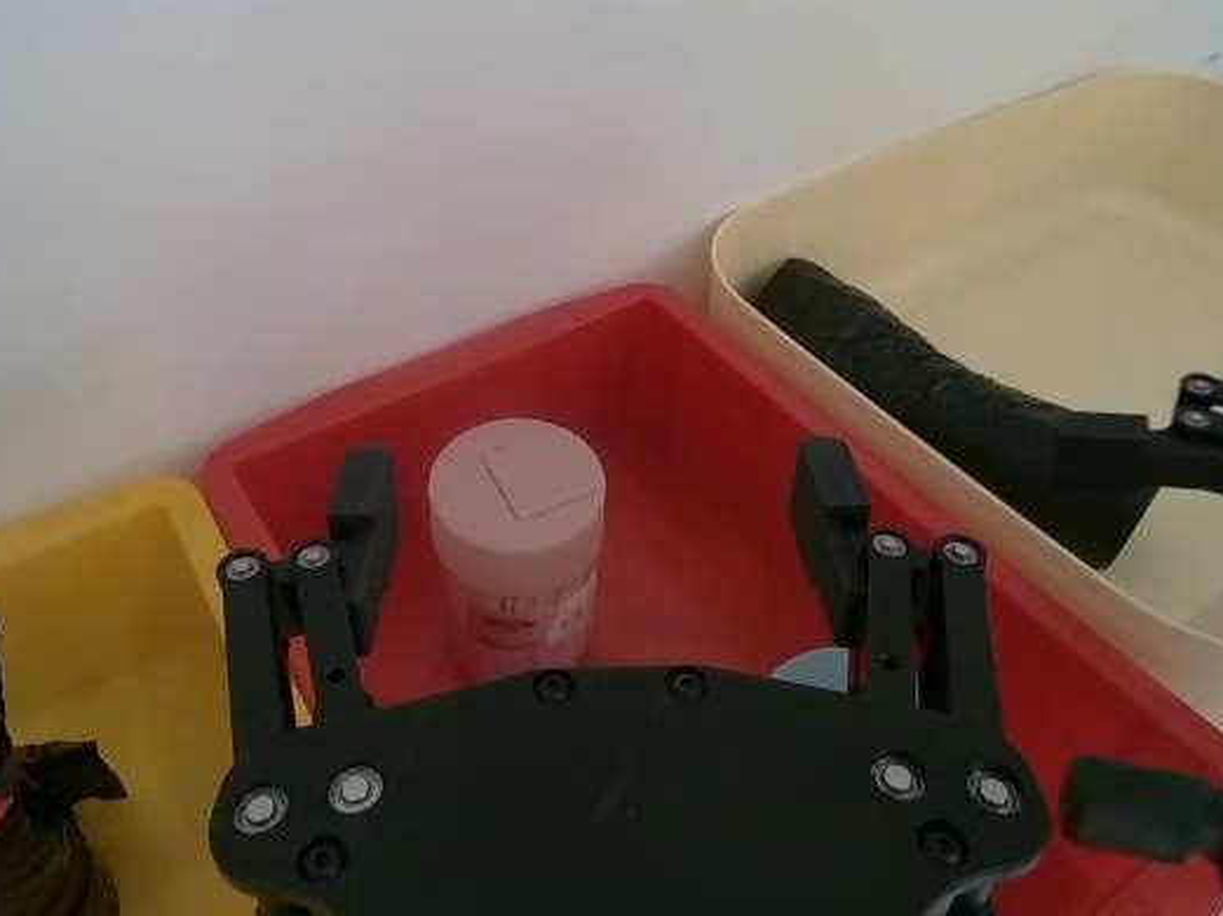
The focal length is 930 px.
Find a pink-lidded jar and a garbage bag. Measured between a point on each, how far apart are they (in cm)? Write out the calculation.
Pink-lidded jar: pixel (515, 485), depth ~ 25.8 cm
Garbage bag: pixel (996, 430), depth ~ 32.8 cm
Gap across the image ~ 16.8 cm
Depth gap = 32.8 - 25.8 = 7.0 cm
Total distance = sqrt(gap across the image**2 + depth gap**2) = sqrt(16.8**2 + 7.0**2) = 18.2 cm
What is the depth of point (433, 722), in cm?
11.0
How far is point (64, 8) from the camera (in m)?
0.20
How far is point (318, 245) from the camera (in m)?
0.27
